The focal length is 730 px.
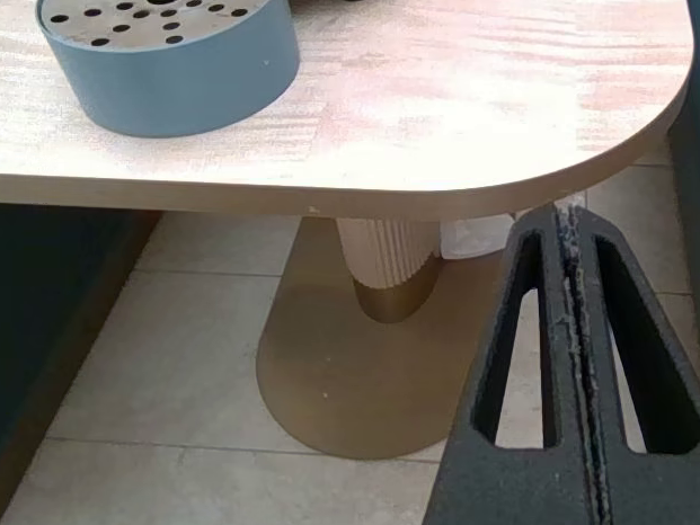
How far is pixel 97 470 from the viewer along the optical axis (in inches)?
44.71

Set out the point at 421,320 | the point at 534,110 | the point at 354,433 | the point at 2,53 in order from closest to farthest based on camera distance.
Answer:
the point at 534,110 → the point at 2,53 → the point at 354,433 → the point at 421,320

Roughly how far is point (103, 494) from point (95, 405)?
15.4 cm

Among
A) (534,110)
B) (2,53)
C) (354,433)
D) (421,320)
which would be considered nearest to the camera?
(534,110)

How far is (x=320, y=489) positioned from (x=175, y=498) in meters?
0.203

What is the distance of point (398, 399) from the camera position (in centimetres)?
112.2

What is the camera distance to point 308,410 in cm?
113.8

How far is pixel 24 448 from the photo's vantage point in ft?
3.714

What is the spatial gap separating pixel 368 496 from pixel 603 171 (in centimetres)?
78.7

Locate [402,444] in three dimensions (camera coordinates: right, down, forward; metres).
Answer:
(0.080, 0.267, 1.070)

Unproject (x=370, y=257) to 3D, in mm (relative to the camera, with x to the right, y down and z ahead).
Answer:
(35, -8, 1124)

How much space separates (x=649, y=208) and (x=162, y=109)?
1.114 meters

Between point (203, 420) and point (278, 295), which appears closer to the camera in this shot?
point (203, 420)

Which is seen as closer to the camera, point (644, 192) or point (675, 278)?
point (675, 278)

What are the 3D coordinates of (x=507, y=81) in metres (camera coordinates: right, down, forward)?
(0.086, -0.099, 0.387)

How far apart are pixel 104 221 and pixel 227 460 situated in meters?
0.438

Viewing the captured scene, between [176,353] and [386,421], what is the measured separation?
373 mm

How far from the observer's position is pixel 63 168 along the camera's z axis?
0.387 metres

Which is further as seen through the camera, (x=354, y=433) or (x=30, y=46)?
(x=354, y=433)

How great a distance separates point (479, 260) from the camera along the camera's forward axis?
1.265m

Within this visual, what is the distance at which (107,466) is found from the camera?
3.725 feet

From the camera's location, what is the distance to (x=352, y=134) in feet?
1.232

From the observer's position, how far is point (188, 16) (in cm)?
37.9
